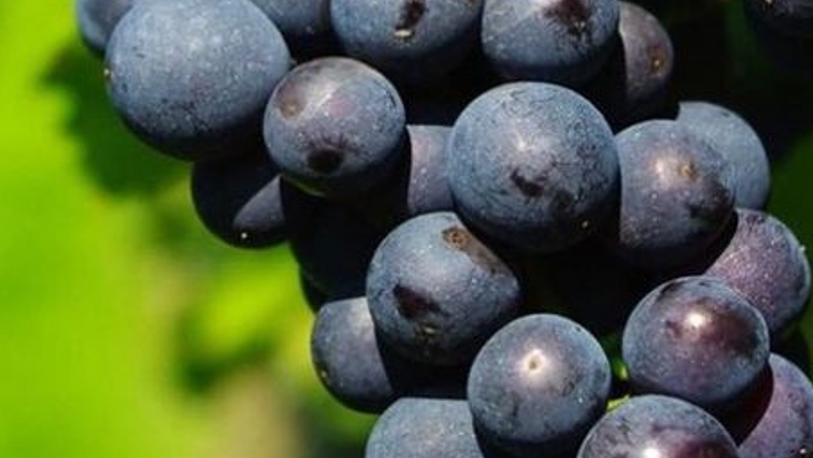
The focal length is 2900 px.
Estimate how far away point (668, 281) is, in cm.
24.9
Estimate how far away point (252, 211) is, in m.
0.262
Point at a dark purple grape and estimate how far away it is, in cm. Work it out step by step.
Position in the image: (194, 72)
Edge pixels: (108, 87), (288, 54)
Apparent span = √((288 - 108)² + (87 - 54)²) = 183 px
Real span ≈ 1.6 cm
Distance = focal length × real span / apparent span = 2900 × 1.6 / 183 = 25.4 cm
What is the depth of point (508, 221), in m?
0.242
